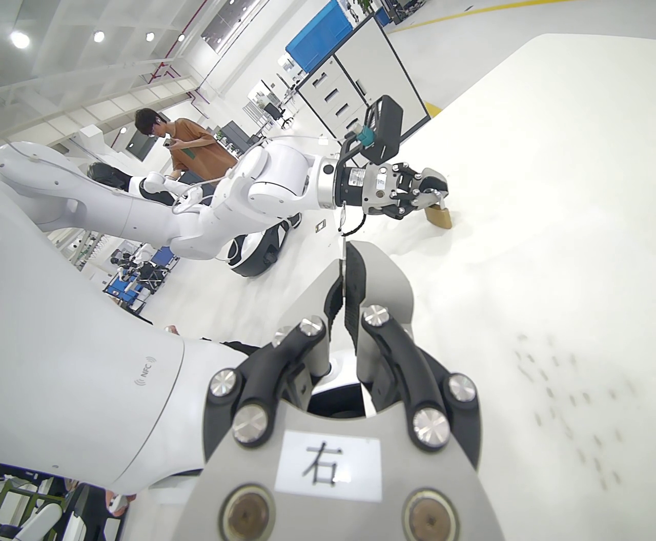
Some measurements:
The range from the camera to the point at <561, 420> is 7.0 inches.
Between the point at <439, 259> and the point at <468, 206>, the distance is 3.7 inches.
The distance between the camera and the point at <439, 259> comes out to 13.5 inches.
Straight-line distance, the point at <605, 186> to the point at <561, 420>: 9.4 inches.
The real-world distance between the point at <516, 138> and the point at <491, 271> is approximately 9.2 inches.
